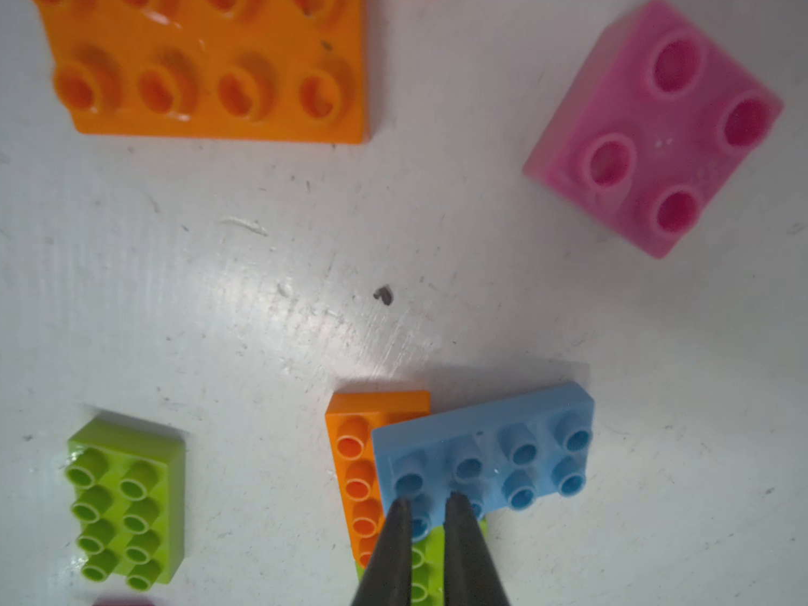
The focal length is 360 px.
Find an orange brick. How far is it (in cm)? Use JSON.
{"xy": [189, 52], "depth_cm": 7.3}
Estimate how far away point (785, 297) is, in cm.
10.0
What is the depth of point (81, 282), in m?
0.105
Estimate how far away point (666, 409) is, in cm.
11.6
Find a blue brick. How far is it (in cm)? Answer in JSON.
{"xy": [505, 451], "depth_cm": 10.3}
